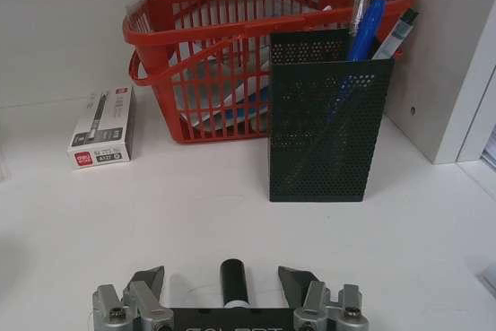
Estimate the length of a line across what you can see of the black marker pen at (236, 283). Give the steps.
Real span ≈ 1.3 cm
Endpoints: (223, 285), (245, 282)
Span in the image = √((245 − 223)² + (285 − 282)²) = 22 px
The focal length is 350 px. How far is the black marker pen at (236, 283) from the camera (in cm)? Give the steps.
Depth = focal length × real span / span in the image = 350 × 1.3 / 22 = 20.7 cm
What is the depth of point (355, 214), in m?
0.262
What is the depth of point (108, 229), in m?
0.280
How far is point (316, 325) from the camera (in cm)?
12.2
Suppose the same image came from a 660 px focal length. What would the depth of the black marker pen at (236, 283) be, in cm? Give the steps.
Depth = focal length × real span / span in the image = 660 × 1.3 / 22 = 39.0 cm
